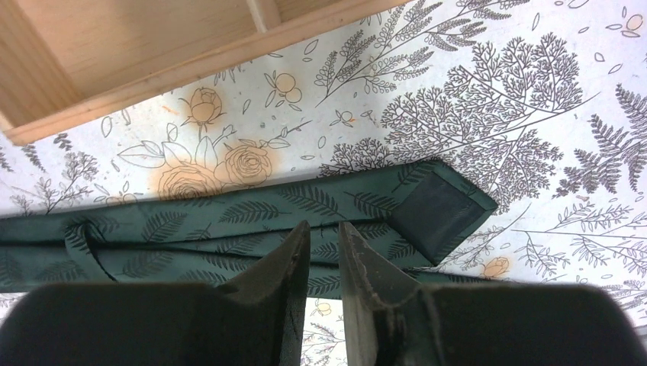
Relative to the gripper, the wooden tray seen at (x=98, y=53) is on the left.
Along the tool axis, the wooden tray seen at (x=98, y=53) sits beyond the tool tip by 6.7 centimetres.
